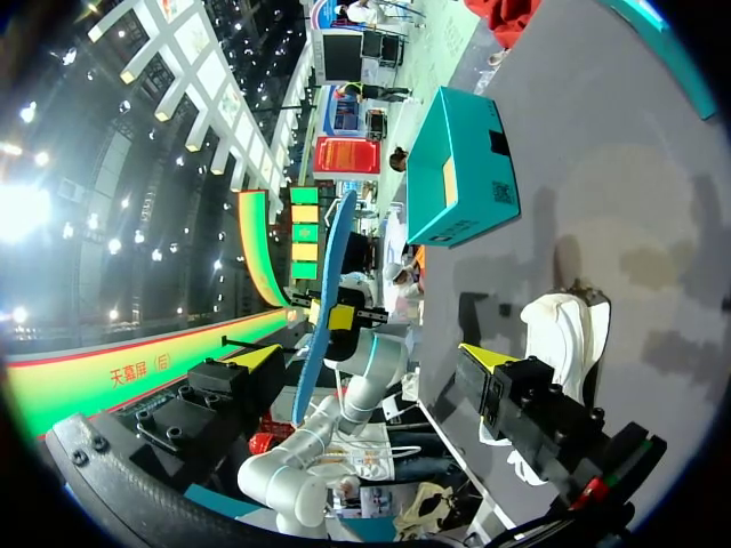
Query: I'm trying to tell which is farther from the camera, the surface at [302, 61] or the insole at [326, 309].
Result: Looks like the surface at [302, 61].
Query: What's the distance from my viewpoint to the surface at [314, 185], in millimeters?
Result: Its depth is about 7762 millimeters.
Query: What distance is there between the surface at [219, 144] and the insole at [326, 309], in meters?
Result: The distance is about 7.788 meters.
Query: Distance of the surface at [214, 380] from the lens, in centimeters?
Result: Approximately 6.3 centimeters.
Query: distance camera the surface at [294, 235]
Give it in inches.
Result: That's 306.7 inches.
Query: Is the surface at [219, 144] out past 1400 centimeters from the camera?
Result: no
